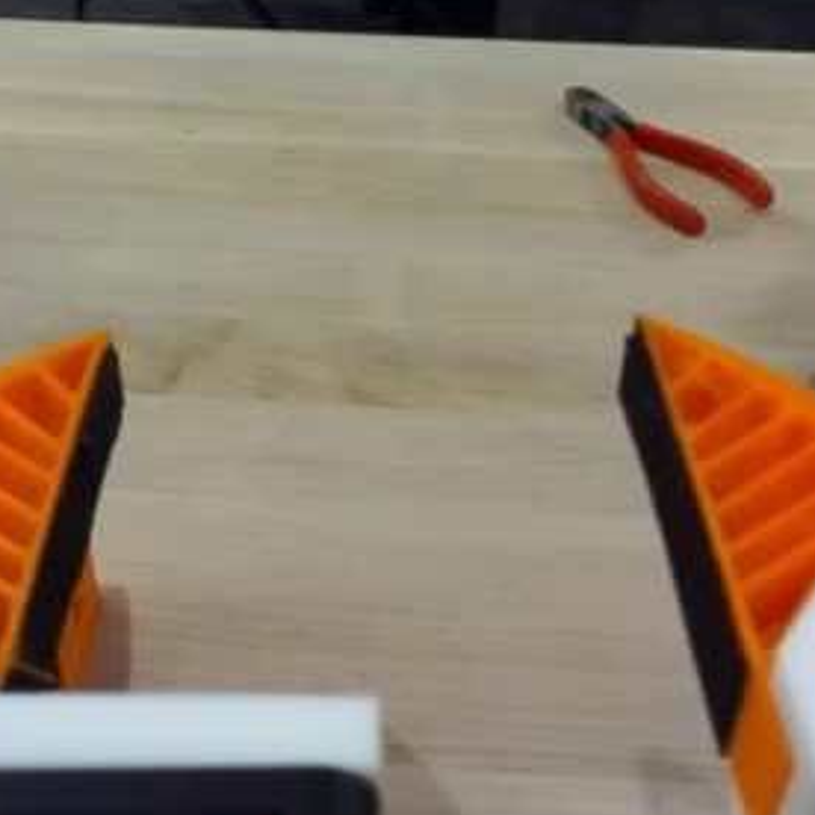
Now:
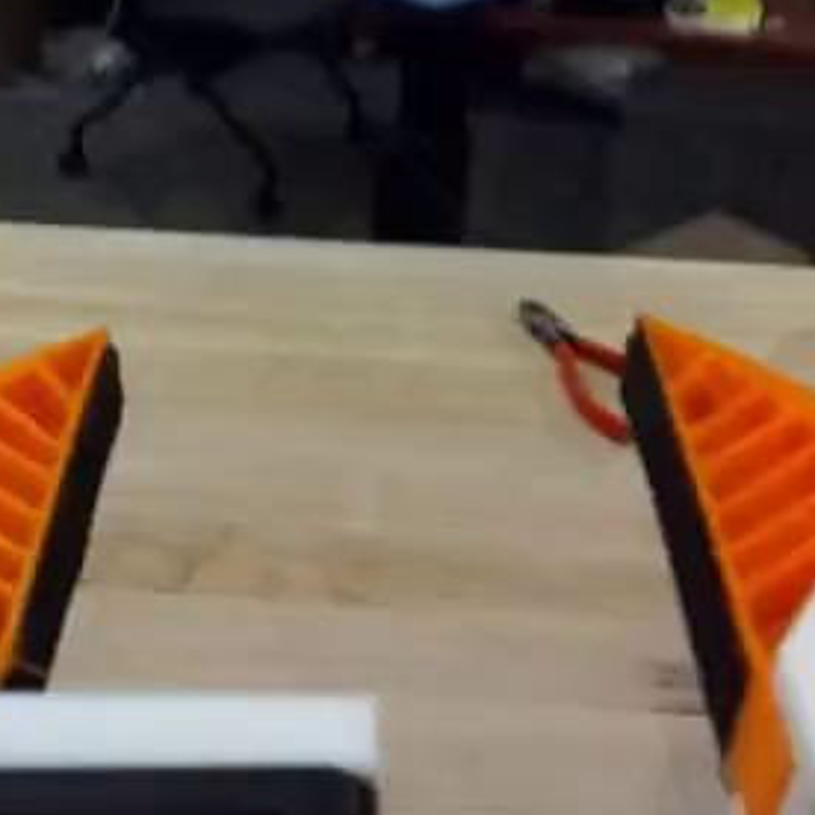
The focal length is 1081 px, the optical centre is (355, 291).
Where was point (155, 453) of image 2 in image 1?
[138, 245]
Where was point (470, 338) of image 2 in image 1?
[509, 128]
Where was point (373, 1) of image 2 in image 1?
out of view
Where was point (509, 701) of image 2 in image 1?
[566, 511]
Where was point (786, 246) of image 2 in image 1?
out of view
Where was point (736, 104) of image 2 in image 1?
out of view
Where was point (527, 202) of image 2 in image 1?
hidden
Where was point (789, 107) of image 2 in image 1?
out of view
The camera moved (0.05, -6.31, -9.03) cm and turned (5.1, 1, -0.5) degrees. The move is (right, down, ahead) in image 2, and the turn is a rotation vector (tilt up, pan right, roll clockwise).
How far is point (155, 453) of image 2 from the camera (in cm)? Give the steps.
In image 1: (138, 245)
Lens distortion: small
With the camera's turn undone = (138, 245) rotated by (-5.1, -1, 0.5) degrees = (118, 339)
Disparity in y = 339 - 453 = -114 px
Pixels from centre = 339 - 291 = 48 px
Depth = (focal length * move down - pixels from centre * move ahead) / disparity = (1081 * (-6.31) - 48 * (-9.03)) / (-114) = (-6821.11 - (-433.44)) / (-114) = -6387.67 / (-114) = 56.0 cm
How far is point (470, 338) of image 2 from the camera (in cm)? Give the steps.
In image 1: (509, 128)
Lens distortion: small
With the camera's turn undone = (509, 128) rotated by (-5.1, -1, 0.5) degrees = (489, 227)
Disparity in y = 227 - 338 = -111 px
Pixels from centre = 227 - 291 = -64 px
Depth = (focal length * move down - pixels from centre * move ahead) / disparity = (1081 * (-6.31) - (-64) * (-9.03)) / (-111) = (-6821.11 - 577.92) / (-111) = -7399.03 / (-111) = 66.7 cm
